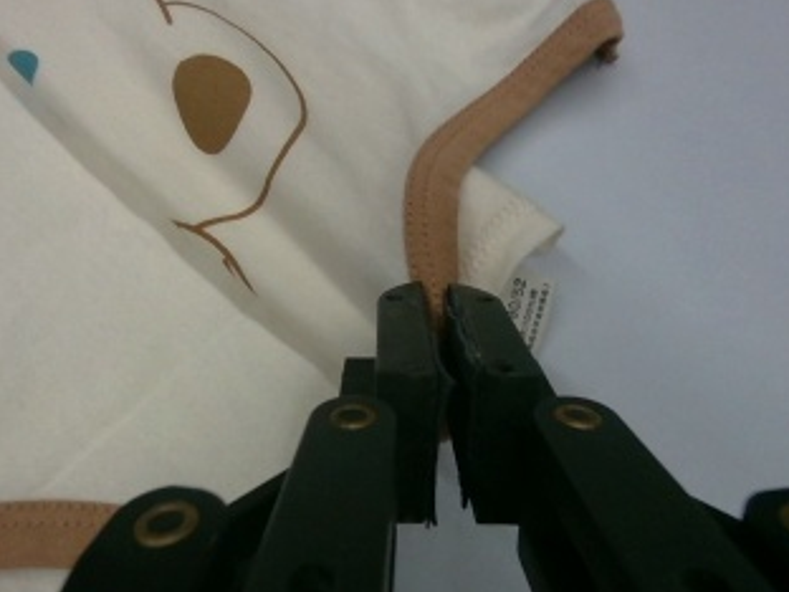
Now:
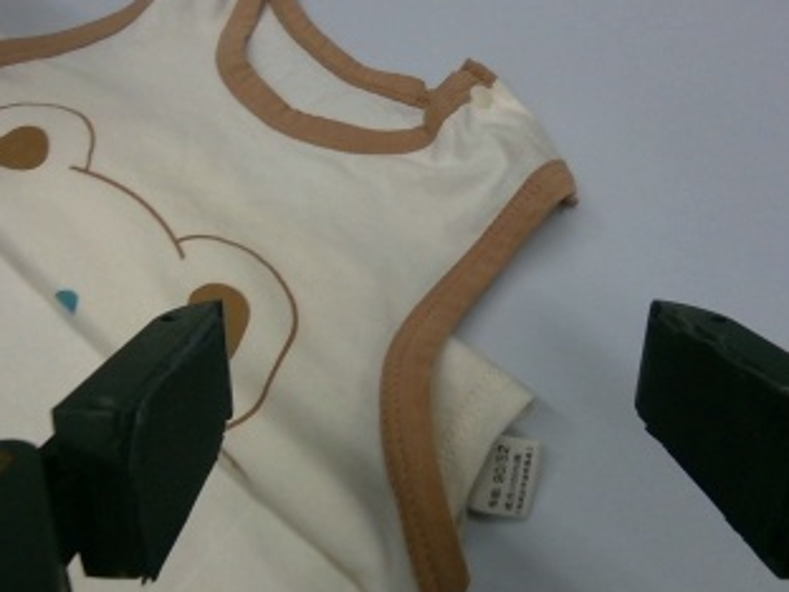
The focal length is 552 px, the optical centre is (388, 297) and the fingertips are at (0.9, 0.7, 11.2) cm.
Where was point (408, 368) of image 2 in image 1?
[435, 185]
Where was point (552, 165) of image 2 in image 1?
[601, 2]
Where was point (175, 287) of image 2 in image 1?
[159, 54]
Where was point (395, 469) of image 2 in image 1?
[423, 282]
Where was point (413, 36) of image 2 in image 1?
out of view
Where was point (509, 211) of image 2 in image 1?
[549, 45]
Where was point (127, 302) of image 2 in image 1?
[99, 69]
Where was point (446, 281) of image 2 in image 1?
[472, 108]
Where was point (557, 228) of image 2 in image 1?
[596, 75]
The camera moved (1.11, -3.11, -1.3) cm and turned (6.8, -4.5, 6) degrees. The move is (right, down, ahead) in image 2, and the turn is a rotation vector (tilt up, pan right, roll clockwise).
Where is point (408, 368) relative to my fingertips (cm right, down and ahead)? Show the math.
In image 1: (435, 185)
Lens distortion: small
With the camera's turn undone = (435, 185) rotated by (-6.8, 4.5, -6) degrees = (469, 245)
Shift in y = 245 - 368 = -123 px
Pixels from centre = 245 - 297 = -52 px
Depth = (focal length * move down - pixels from centre * move ahead) / shift = (552 * (-3.11) - (-52) * (-1.3)) / (-123) = (-1716.72 - 67.6) / (-123) = -1784.32 / (-123) = 14.5 cm
Right of the camera = (x - centre x) * depth / focal length = (408 - 388) * 14.5 / 552 = 0.5 cm
Down from the camera = (y - centre y) * depth / focal length = (368 - 297) * 14.5 / 552 = 1.9 cm
Offset = (right, down, depth) - fingertips = (0.5, 1.9, 14.5) - (0.9, 0.7, 11.2) = (-0.4, 1.2, 3.3) cm
Between the fingers? no
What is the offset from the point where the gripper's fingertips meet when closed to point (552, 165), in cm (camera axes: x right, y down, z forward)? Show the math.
In image 1: (601, 2)
Lens distortion: small
With the camera's turn undone = (601, 2) rotated by (-6.8, 4.5, -6) degrees = (610, 52)
Shift in y = 52 - 165 = -113 px
Pixels from centre = 52 - 297 = -245 px
Depth = (focal length * move down - pixels from centre * move ahead) / shift = (552 * (-3.11) - (-245) * (-1.3)) / (-113) = (-1716.72 - 318.5) / (-113) = -2035.22 / (-113) = 18.0 cm
Right of the camera = (x - centre x) * depth / focal length = (552 - 388) * 18.0 / 552 = 5.3 cm
Down from the camera = (y - centre y) * depth / focal length = (165 - 297) * 18.0 / 552 = -4.3 cm
Offset = (right, down, depth) - fingertips = (5.3, -4.3, 18.0) - (0.9, 0.7, 11.2) = (4.4, -5.0, 6.8) cm
Between the fingers? no
